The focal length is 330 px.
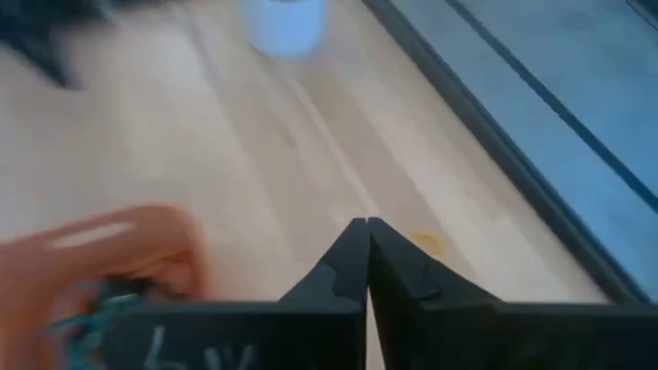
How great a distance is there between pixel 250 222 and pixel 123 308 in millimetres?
118

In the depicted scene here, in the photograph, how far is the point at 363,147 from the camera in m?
0.364

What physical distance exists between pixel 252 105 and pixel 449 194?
0.773ft

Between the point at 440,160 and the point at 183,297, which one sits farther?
the point at 440,160

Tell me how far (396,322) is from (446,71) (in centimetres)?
40.5

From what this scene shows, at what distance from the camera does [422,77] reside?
1.383 ft

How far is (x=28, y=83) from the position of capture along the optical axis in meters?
0.356

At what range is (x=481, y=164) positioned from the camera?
1.211ft

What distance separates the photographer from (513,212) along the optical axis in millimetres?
346

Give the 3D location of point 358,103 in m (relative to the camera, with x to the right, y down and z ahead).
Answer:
(0.037, -0.095, 0.392)

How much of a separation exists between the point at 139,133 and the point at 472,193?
353 mm

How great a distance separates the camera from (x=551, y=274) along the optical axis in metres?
0.319

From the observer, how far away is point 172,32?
41.3 cm

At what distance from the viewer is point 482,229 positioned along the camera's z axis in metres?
0.333

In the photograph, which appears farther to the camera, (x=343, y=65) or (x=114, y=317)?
(x=343, y=65)

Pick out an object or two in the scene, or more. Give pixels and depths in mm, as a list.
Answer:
- bin (104,258): 252 mm
- white pot (283,24): 367 mm

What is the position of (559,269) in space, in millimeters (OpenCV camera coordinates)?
(227, 83, 322)

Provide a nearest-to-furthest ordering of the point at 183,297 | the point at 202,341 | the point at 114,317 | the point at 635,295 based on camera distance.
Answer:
the point at 202,341 → the point at 114,317 → the point at 183,297 → the point at 635,295
